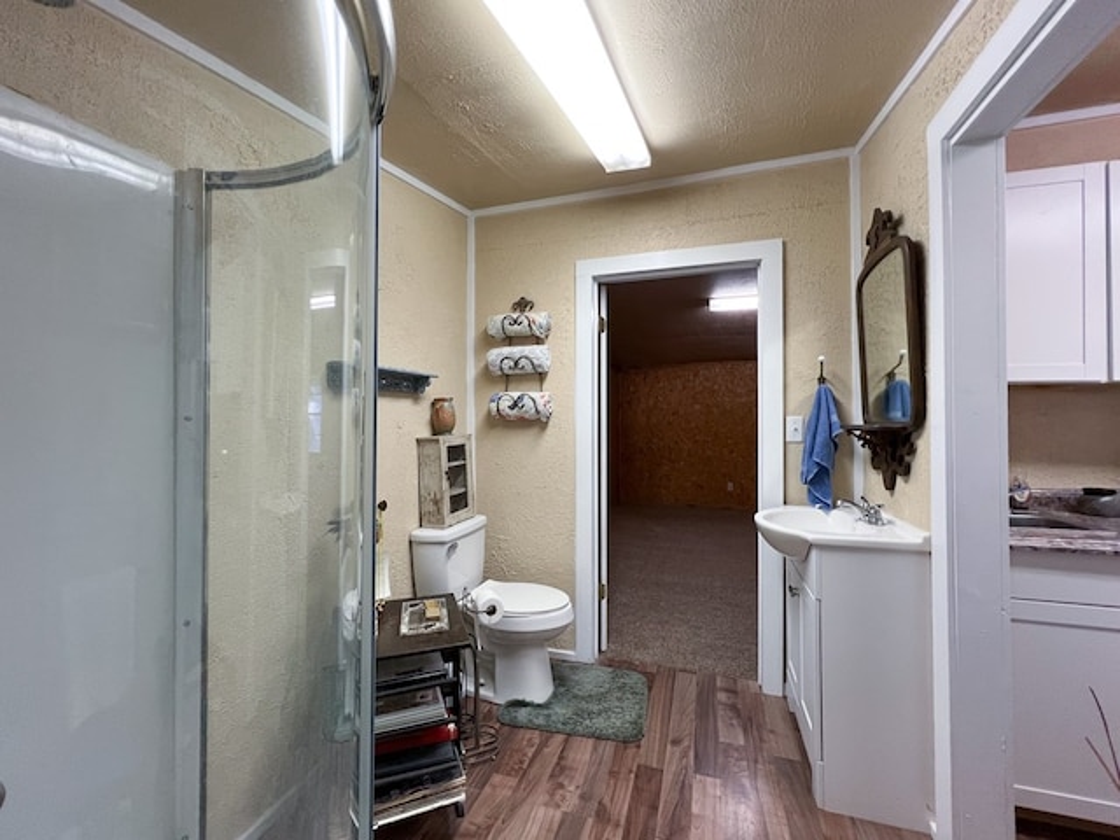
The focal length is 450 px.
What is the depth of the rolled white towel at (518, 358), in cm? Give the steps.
Opposite edges: (485, 361), (551, 358)
Actual size ~ 31.9 cm
Size in the image = sqrt((551 - 485)**2 + (361 - 358)**2) = 66 px
Depth = focal length * actual size / size in the image = 450 * 31.9 / 66 = 217.5 cm
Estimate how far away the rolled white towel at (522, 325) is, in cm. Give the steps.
Opposite edges: (485, 325), (551, 325)
Actual size ~ 32.1 cm
Size in the image = 551 - 485 = 66 px
Depth = focal length * actual size / size in the image = 450 * 32.1 / 66 = 218.9 cm
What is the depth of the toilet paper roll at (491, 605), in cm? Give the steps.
Opposite edges: (489, 591), (489, 625)
Actual size ~ 13.0 cm
Size in the image = 625 - 591 = 34 px
Depth = focal length * actual size / size in the image = 450 * 13.0 / 34 = 172.1 cm
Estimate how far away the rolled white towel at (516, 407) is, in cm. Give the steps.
Opposite edges: (488, 404), (552, 407)
Actual size ~ 31.4 cm
Size in the image = sqrt((552 - 488)**2 + (407 - 404)**2) = 64 px
Depth = focal length * actual size / size in the image = 450 * 31.4 / 64 = 220.8 cm
